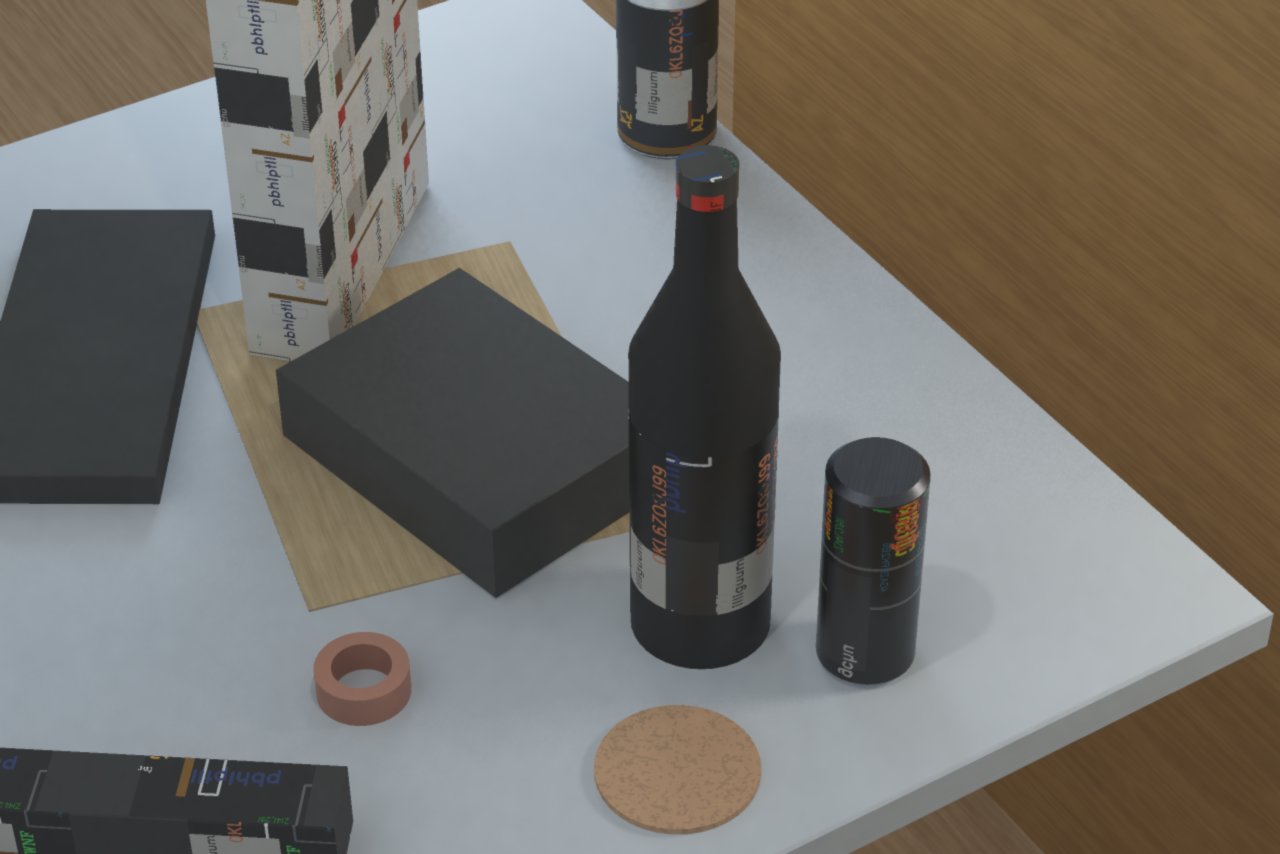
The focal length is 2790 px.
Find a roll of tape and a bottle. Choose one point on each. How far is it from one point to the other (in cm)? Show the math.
Roll of tape: at (365, 699), depth ≈ 143.7 cm
Bottle: at (703, 438), depth ≈ 137.2 cm
Gap in the image plane ≈ 21.9 cm
Depth gap = 143.7 - 137.2 = 6.5 cm
Straight-line distance = sqrt(gap in the image plane^2 + depth gap^2) = sqrt(21.9^2 + 6.5^2) = 22.8 cm
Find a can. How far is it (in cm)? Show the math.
Position in the image: (871, 559)
Edges: (820, 556), (922, 564)
Apparent span = sqrt((922 - 820)^2 + (564 - 556)^2) = 102 px
Real span ≈ 5.2 cm
Distance = focal length * real span / apparent span = 2790 * 5.2 / 102 = 142.2 cm
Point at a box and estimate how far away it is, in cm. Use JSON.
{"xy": [467, 428], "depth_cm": 154.7}
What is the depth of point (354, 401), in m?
1.56
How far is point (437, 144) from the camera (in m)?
1.84
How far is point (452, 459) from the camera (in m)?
1.53
